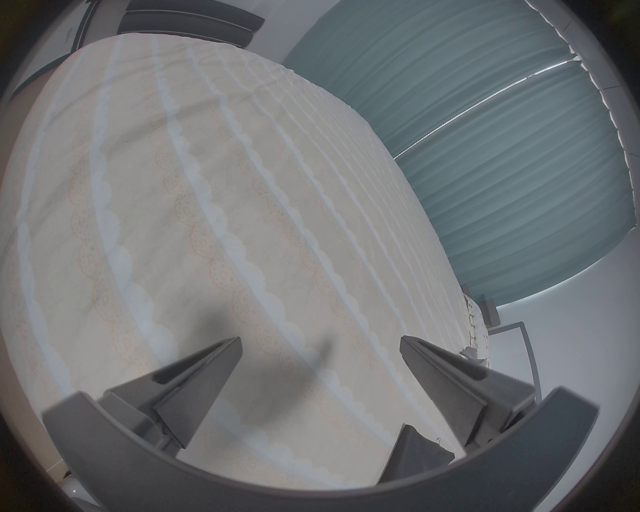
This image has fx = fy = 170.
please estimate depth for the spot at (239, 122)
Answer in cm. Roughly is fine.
Its depth is about 18 centimetres.
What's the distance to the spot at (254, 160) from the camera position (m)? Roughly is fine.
Looks like 0.17 metres.
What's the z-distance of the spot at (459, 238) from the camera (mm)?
Maybe 1210 millimetres.
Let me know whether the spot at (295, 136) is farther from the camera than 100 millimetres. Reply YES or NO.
YES.
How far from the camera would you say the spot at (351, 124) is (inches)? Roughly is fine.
Estimated at 23 inches.
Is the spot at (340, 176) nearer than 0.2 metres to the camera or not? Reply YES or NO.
NO.
